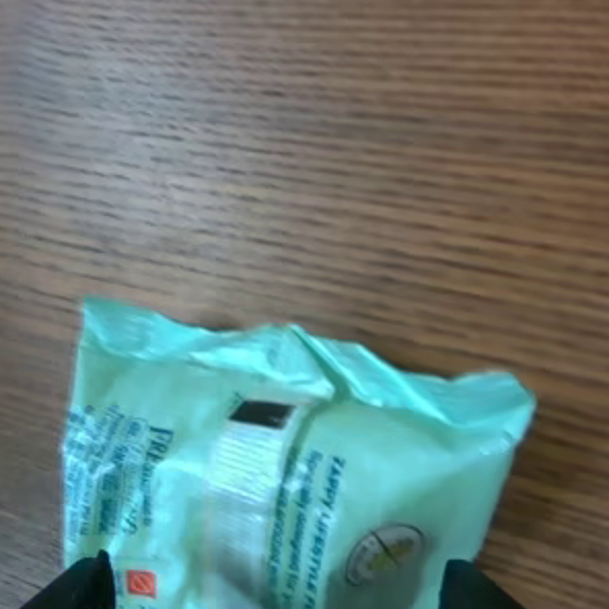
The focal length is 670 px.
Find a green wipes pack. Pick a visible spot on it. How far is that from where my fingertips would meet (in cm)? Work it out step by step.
Where the fingertips would meet: pixel (274, 591), depth ≈ 9.5 cm
Green wipes pack: pixel (284, 470), depth ≈ 9.7 cm
Ahead = object depth - fingertip depth = 9.7 - 9.5 = 0.2 cm
Right of the fingertips ≈ 0.2 cm
Down from the fingertips ≈ -1.7 cm
Distance = sqrt(ahead^2 + right^2 + down^2) = sqrt(0.2^2 + 0.2^2 + (-1.7)^2) = 1.7 cm
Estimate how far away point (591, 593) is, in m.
0.118
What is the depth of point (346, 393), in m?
0.109
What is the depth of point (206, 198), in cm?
14.1
